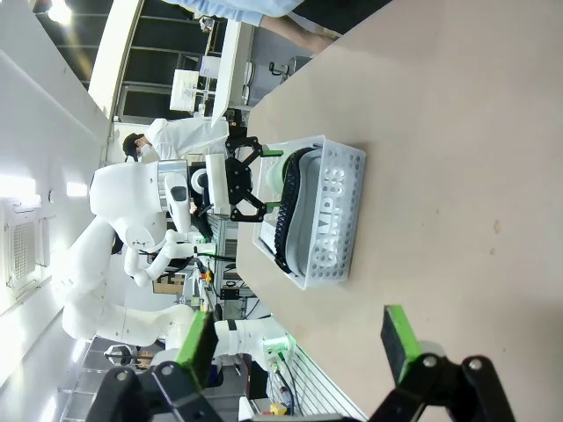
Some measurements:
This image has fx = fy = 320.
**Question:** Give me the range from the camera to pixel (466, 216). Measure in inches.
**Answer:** ~10.7 inches

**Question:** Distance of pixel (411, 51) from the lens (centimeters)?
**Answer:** ~34.2 centimeters

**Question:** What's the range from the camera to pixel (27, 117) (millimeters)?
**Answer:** ~2144 millimeters

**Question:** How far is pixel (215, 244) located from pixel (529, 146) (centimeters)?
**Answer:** ~223.1 centimeters

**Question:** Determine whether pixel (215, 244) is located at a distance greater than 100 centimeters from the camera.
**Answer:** yes

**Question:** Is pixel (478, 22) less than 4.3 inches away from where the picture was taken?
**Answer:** no

